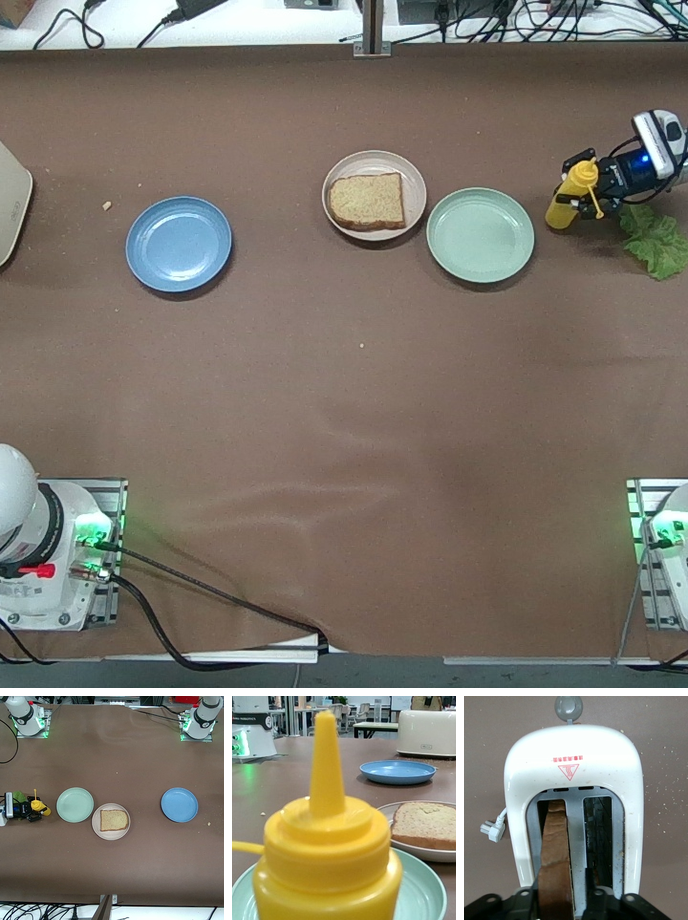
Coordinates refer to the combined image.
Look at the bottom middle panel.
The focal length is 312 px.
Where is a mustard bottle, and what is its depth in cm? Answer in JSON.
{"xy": [324, 893], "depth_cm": 8.2}
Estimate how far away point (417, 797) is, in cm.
65.9
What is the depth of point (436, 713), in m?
1.061
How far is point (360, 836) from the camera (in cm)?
8.5
